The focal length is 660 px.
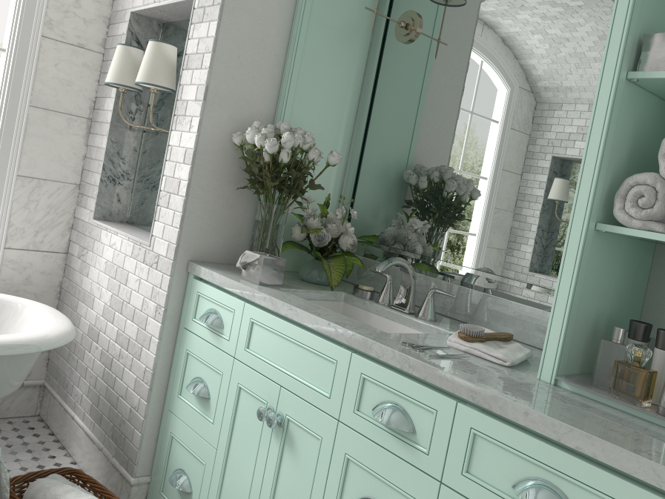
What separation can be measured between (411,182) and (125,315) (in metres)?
1.42

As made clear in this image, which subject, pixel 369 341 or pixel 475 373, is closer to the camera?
pixel 475 373

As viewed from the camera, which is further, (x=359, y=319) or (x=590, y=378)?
(x=359, y=319)

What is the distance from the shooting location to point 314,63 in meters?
2.91

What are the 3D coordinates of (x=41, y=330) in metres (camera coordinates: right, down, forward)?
(-1.19, 0.33, 2.70)

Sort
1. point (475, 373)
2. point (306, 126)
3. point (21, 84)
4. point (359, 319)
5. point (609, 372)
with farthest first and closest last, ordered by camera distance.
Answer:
point (609, 372) → point (21, 84) → point (306, 126) → point (359, 319) → point (475, 373)

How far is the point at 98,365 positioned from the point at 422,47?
83.6 inches

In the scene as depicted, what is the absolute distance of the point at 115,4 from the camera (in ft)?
11.5

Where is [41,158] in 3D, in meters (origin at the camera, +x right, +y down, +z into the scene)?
(-1.54, -0.48, 3.45)

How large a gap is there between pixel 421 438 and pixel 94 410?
1964mm

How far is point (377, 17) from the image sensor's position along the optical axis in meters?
3.07

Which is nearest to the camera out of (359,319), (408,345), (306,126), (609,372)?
(408,345)

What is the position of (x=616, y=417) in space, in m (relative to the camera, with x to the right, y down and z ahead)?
(0.68, 0.40, 1.59)

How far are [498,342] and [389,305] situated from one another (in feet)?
1.95

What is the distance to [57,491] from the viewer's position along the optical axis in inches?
91.9

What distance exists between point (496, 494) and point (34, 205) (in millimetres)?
2853

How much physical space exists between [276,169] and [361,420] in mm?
1091

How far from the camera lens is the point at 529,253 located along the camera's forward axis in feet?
7.78

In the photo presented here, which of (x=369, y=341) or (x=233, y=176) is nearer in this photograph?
(x=369, y=341)

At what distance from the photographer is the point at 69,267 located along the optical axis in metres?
3.60

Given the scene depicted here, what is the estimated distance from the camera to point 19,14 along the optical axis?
3245 mm

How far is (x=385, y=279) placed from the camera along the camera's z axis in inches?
114

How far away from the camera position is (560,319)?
1.79 metres
